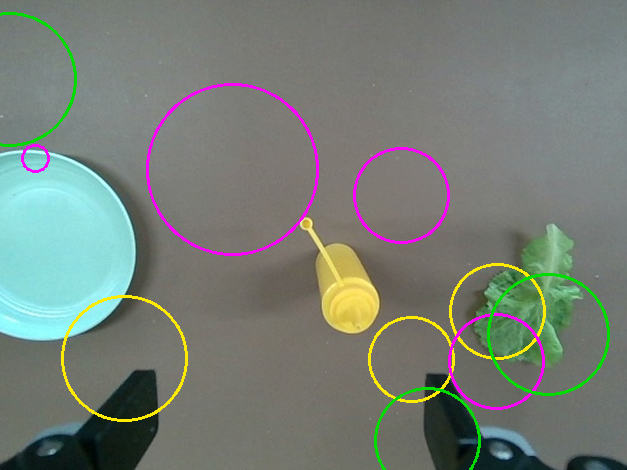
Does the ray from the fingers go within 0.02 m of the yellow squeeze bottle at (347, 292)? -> No
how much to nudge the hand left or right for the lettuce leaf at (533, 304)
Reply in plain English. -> Roughly 0.247 m right.
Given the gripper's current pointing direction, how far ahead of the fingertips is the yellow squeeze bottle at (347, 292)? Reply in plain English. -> Approx. 0.197 m.
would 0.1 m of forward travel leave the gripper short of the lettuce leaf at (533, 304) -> Yes
